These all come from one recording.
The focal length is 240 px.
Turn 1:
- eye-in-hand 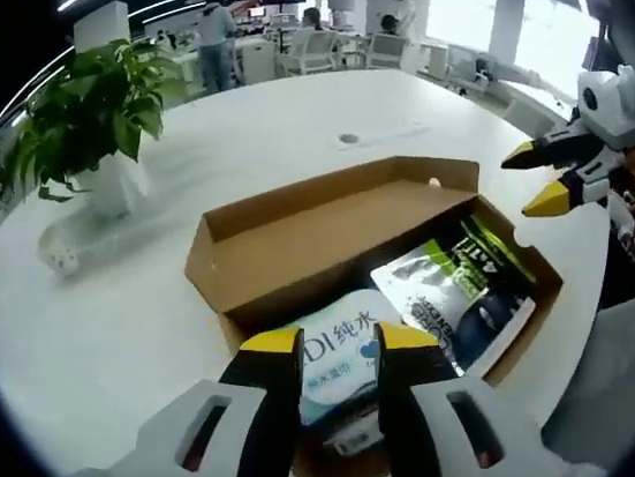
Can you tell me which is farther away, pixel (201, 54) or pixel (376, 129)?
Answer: pixel (201, 54)
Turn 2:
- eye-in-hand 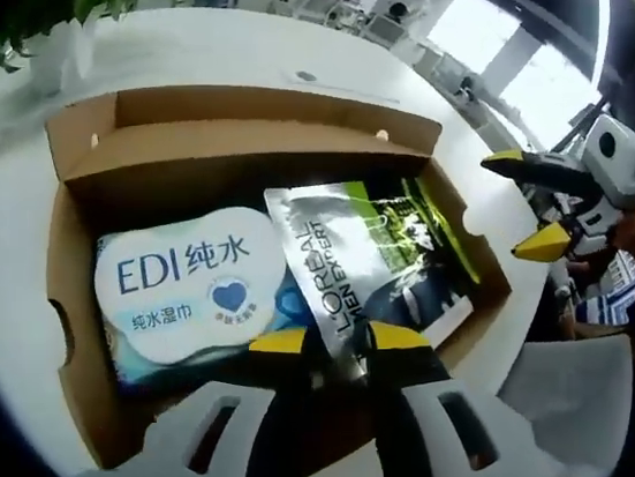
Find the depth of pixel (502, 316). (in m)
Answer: 0.278 m
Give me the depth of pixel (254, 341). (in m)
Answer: 0.104 m
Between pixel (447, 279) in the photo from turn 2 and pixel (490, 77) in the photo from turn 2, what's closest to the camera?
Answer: pixel (447, 279) in the photo from turn 2
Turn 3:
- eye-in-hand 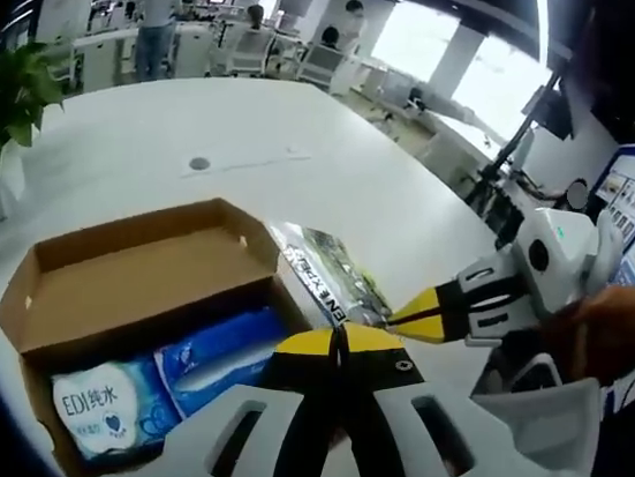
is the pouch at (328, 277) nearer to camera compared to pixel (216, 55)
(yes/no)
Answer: yes
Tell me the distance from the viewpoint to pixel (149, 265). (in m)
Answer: 0.224 m
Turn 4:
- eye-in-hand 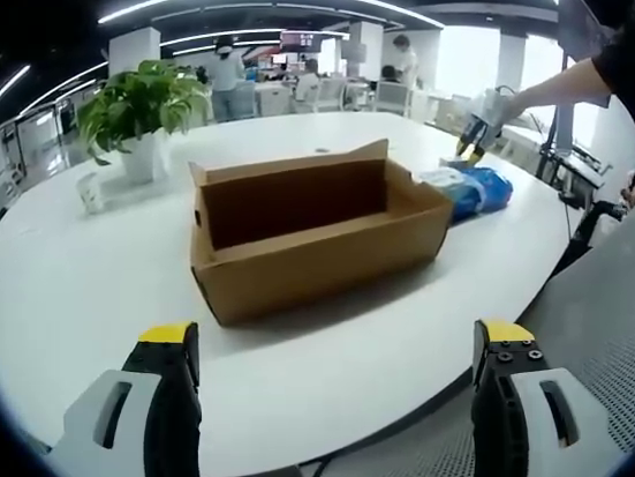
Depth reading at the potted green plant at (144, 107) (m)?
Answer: 0.374 m
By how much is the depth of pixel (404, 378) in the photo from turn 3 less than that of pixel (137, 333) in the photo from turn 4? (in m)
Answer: 0.149 m
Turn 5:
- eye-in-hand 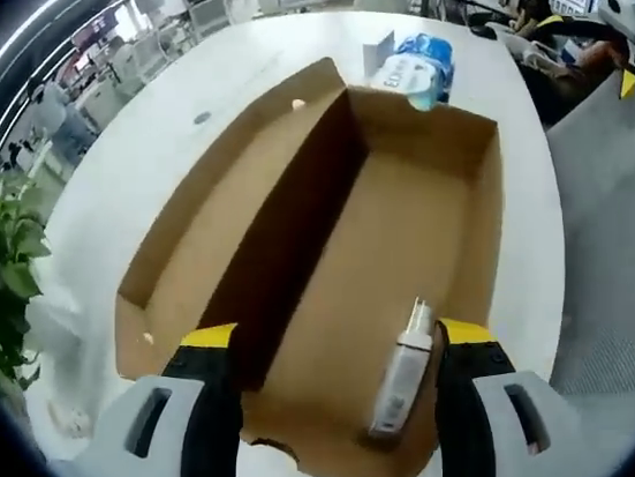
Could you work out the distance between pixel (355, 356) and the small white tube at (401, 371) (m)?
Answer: 0.046 m
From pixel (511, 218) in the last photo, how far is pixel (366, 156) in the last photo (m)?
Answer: 0.188 m
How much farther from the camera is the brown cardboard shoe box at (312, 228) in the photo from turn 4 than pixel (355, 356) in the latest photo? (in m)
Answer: 0.176 m
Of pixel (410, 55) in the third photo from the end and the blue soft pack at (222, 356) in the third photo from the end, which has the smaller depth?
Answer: the blue soft pack at (222, 356) in the third photo from the end
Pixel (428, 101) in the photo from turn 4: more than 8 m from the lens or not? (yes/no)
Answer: no
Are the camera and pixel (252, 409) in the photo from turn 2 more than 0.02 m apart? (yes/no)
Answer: yes
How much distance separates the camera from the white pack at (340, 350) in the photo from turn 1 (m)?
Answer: 0.169 m
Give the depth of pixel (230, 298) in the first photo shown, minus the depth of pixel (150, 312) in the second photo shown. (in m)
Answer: 0.083 m
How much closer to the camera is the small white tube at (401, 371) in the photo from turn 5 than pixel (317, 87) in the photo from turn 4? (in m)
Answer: 2.330 m
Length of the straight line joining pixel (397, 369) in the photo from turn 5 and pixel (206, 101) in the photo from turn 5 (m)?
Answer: 0.538 m
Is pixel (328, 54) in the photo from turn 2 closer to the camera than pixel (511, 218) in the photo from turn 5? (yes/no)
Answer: no
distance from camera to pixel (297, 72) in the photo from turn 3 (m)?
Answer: 2.470 m
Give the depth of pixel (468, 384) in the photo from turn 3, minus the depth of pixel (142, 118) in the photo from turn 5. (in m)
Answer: -0.196 m
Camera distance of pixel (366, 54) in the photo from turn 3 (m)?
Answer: 4.394 m
